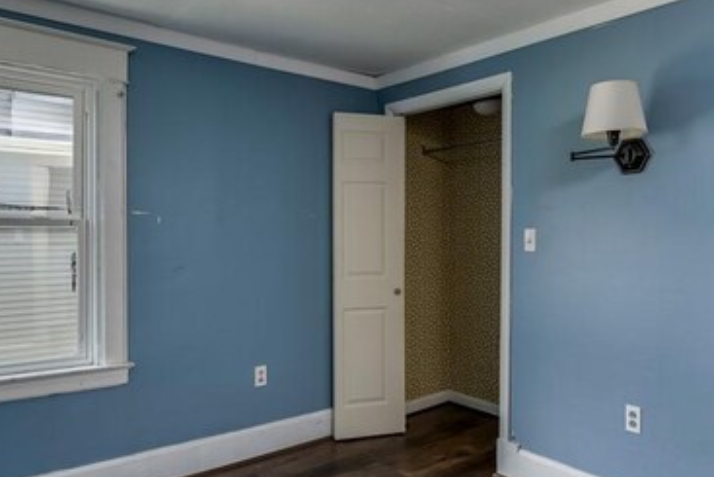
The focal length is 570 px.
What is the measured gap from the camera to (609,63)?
2548 mm

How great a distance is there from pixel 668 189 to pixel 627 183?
19cm

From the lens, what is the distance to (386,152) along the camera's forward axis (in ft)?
12.5

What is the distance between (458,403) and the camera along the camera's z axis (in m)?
4.38

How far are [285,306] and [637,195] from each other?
7.02 ft

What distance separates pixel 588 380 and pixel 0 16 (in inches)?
126

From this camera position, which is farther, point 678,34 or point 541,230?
point 541,230

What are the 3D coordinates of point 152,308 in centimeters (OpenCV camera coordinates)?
(-106, 36, 311)

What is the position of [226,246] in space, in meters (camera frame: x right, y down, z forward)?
(-0.74, 0.04, 3.36)

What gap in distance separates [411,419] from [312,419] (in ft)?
2.64

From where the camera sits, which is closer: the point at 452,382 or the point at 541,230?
the point at 541,230

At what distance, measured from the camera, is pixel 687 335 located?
2.29 meters

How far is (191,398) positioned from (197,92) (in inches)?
66.7

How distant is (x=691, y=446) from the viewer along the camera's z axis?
2278mm

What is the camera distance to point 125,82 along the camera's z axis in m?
2.99

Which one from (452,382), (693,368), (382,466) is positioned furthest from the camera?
(452,382)

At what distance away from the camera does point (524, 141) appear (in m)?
2.96

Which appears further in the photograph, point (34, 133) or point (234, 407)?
point (234, 407)

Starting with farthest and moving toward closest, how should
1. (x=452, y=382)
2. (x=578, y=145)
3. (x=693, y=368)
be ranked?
(x=452, y=382), (x=578, y=145), (x=693, y=368)

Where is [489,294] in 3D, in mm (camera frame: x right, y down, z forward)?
(1002, 418, 4178)

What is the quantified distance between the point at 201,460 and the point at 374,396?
112cm

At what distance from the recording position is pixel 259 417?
349 cm

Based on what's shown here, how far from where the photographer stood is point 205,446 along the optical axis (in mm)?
3267
